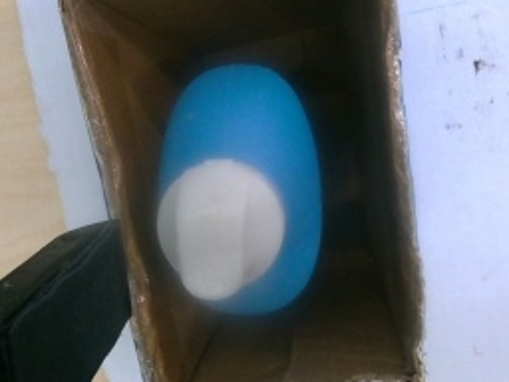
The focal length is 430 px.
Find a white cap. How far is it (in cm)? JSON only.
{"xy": [221, 229], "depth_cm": 10.0}
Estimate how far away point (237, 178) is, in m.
0.10
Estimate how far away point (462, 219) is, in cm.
29.3
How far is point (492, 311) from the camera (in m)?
0.30
